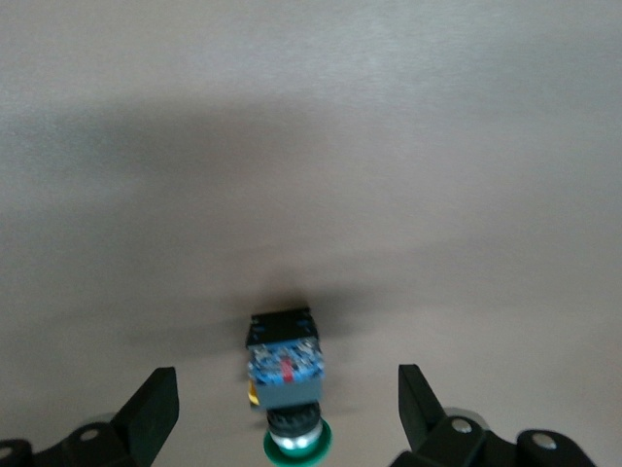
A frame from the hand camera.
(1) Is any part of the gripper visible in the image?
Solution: Yes, it is visible.
(2) How far is the button at (297, 451) from me, looking through this camera in cm? Leave out the unit.
Solution: 19.6
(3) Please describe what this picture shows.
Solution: Two black gripper fingers are positioned on either side of a small component with a blue patterned body and a round green end, which rests on a plain greyish surface.
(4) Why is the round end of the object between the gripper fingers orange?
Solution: The round end of the object is green, not orange.
(5) Ranking point (409, 174) and point (202, 372) by distance from the camera, which comes out farther?
Solution: point (202, 372)
